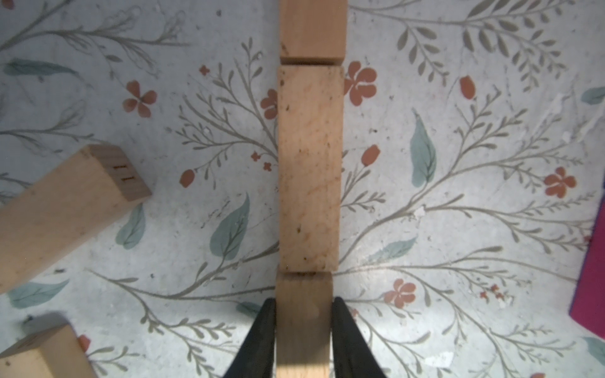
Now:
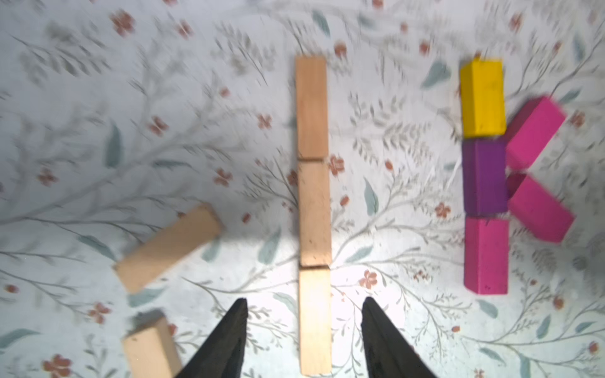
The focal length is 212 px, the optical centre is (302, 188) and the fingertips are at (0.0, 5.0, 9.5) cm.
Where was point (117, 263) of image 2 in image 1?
out of view
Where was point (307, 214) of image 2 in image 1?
[293, 175]
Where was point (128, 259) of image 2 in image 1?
out of view
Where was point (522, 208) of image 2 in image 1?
out of view
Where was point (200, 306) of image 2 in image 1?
[122, 314]
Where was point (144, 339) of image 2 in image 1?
[21, 363]
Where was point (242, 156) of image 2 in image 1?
[174, 57]
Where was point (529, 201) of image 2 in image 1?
out of view
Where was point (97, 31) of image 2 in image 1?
out of view
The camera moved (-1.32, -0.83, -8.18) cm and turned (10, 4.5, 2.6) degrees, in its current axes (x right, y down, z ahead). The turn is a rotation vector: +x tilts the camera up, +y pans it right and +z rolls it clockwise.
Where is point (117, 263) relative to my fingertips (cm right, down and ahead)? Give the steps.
Same point in image 1: out of view, so can't triangulate
Depth by eye ≈ 14.9 cm
Right of the camera ≈ -13.1 cm
Down from the camera ≈ 5.0 cm
From the fingertips = (right, down, depth) − fingertips = (-13.1, 5.0, 14.9) − (0.0, 5.0, 9.5) = (-13.1, 0.0, 5.4) cm
Would the fingertips close on that exact spot? no
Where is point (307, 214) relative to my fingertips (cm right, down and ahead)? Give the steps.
Same point in image 1: (293, 175)
Lens distortion: small
Without the rotation = (293, 175) rotated by (-10, -4.5, -2.6) degrees = (276, 213)
Parallax in x = 276 − 307 = -31 px
Pixels from centre = 276 − 302 = -26 px
Depth = (focal length × move right − pixels from centre × move ahead) ÷ parallax = (212 × (-1.32) − (-26) × (-8.18)) ÷ (-31) = (-279.84 − 212.68) ÷ (-31) = -492.52 ÷ (-31) = 15.9 cm
Right of the camera ≈ 0.4 cm
Down from the camera ≈ 1.8 cm
From the fingertips = (right, down, depth) − fingertips = (0.4, 1.8, 15.9) − (0.0, 5.0, 9.5) = (0.4, -3.2, 6.4) cm
Would the fingertips close on that exact spot? no
